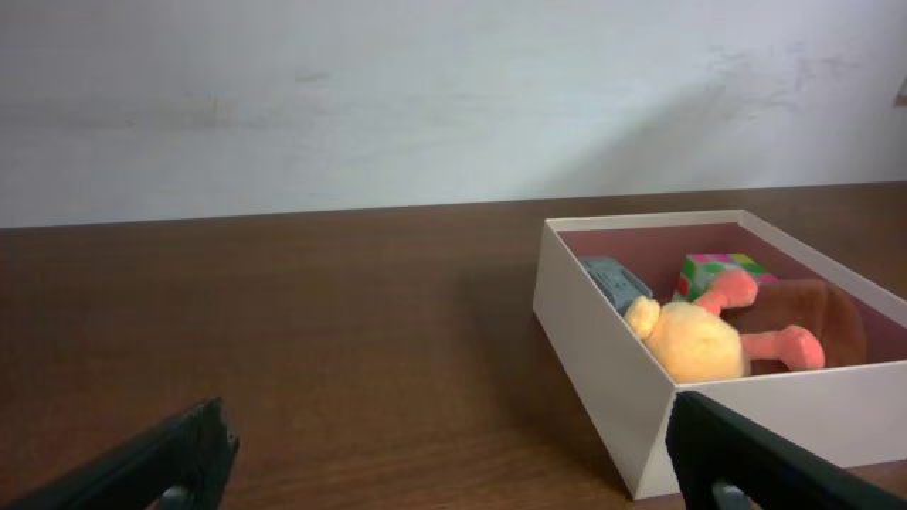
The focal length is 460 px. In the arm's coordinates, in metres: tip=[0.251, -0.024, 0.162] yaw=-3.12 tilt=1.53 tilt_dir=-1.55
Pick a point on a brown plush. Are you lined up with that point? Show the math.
Brown plush: at (808, 303)
Spot straight below the gripper: below the image
Error right in the image ≈ 0.236 m
Error up in the image ≈ 0.180 m
Image right, in the arm's axes = (cos(yaw), sin(yaw)) = (cos(-3.12), sin(-3.12)) = (-1.000, -0.022)
Image up, in the arm's axes = (-sin(yaw), cos(yaw)) = (0.022, -1.000)
Move = error right * image right + error up * image up = 0.236 * (-1.000, -0.022) + 0.180 * (0.022, -1.000) = (-0.232, -0.185) m
Target = tip + move = (0.251, -0.024) + (-0.232, -0.185) = (0.019, -0.209) m
Distance to move = sqrt((-0.232)^2 + (-0.185)^2) = 0.297 m
Lined up (within 0.02 m)? 0.297 >= 0.02, so no
